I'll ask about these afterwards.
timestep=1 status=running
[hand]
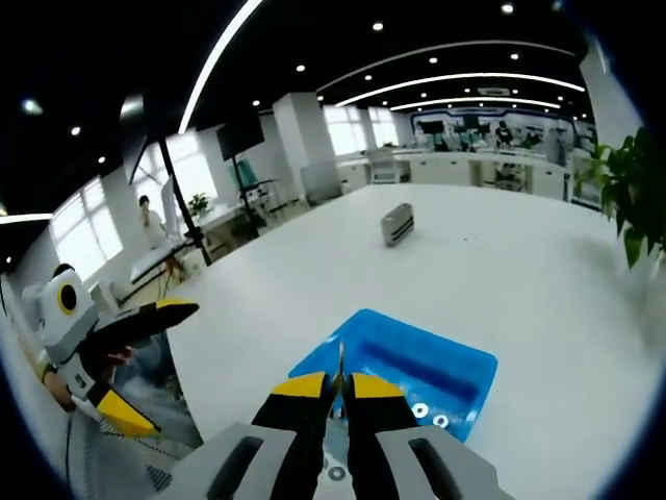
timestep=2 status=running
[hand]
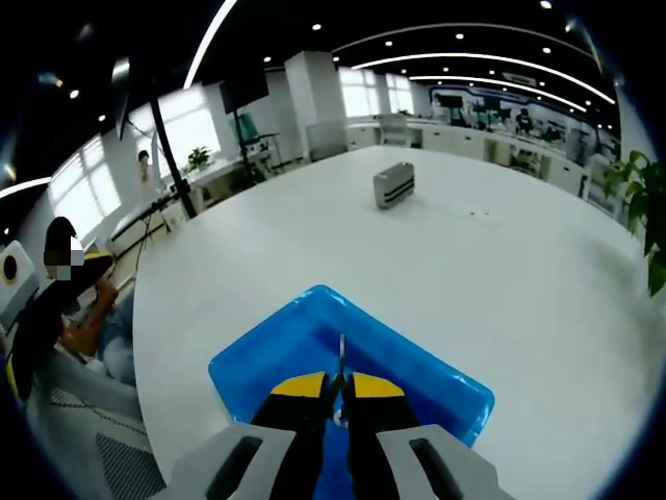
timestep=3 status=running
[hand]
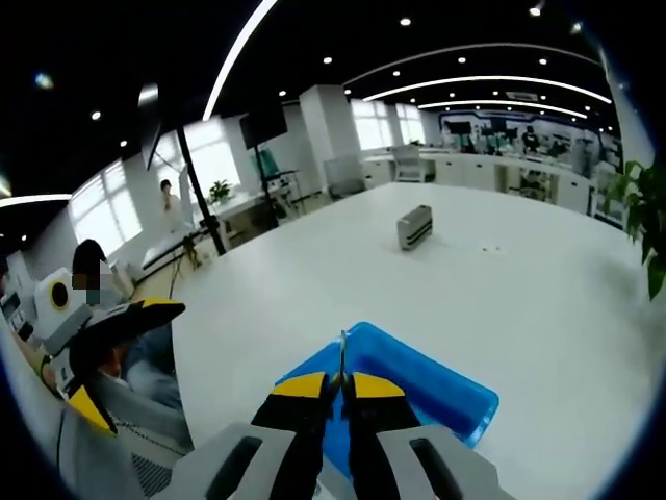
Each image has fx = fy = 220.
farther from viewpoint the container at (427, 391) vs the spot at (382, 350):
spot at (382, 350)
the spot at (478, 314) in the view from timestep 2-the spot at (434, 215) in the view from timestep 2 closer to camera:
spot at (478, 314) in the view from timestep 2
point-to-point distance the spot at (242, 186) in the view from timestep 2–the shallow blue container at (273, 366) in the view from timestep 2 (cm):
274.2
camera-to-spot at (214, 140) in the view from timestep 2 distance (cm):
307.2
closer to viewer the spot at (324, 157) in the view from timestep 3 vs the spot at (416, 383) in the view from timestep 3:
spot at (416, 383) in the view from timestep 3
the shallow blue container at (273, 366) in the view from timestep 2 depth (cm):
17.9
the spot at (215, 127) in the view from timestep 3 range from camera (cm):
307.2
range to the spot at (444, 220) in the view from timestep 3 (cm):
55.4
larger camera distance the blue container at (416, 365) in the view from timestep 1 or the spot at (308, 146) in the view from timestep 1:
spot at (308, 146) in the view from timestep 1
